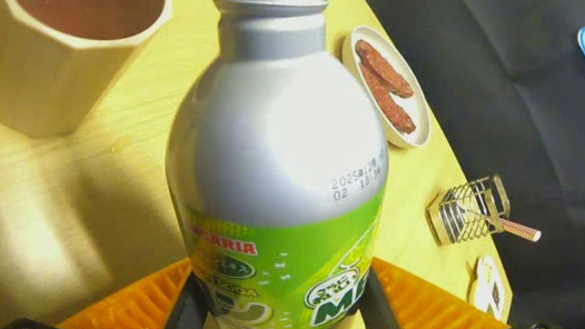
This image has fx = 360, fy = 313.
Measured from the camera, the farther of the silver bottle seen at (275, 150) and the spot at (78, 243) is the spot at (78, 243).
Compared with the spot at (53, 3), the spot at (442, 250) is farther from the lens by thirty centimetres.
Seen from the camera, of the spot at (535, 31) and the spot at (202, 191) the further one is the spot at (535, 31).
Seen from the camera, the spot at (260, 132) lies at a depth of eight centimetres.
